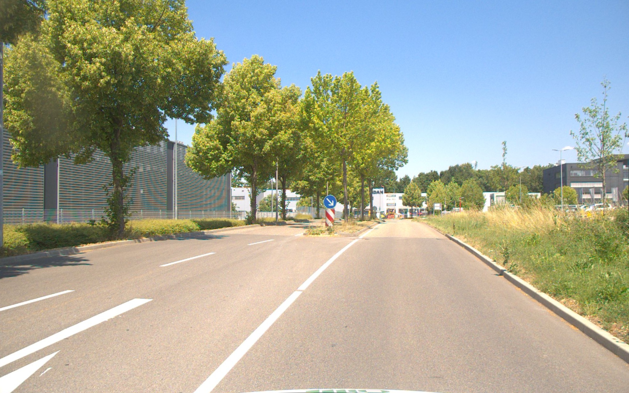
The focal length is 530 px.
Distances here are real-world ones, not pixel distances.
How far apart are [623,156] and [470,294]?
10.2 meters

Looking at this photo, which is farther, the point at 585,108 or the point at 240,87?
the point at 240,87

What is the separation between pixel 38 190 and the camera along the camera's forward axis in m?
31.0

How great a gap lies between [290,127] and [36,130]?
19.7 metres

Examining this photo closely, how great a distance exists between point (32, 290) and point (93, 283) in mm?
928

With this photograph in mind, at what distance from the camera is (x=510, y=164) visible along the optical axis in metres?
31.7

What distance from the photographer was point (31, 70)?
13746 millimetres

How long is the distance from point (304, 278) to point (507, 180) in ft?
79.1

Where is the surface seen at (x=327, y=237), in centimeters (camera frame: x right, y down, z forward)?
(32, 174, 2164)

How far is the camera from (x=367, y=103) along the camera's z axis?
94.8 feet

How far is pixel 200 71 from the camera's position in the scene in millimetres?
17670

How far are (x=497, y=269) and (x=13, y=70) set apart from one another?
13542 millimetres

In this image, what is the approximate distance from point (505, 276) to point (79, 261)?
928 centimetres

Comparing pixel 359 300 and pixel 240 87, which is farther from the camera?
pixel 240 87

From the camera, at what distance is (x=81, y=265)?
11.3 m

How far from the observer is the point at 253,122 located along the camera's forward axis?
101ft

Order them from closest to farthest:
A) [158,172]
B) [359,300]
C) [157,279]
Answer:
[359,300], [157,279], [158,172]

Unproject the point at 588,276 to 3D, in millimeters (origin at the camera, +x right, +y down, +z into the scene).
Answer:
(4710, 1383, 9269)

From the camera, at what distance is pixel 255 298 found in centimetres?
775

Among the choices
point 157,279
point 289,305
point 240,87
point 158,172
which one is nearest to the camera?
point 289,305

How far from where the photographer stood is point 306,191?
60865 millimetres

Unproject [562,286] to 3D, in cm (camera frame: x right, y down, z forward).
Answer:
(379, 139, 825)

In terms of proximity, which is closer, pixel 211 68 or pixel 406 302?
pixel 406 302
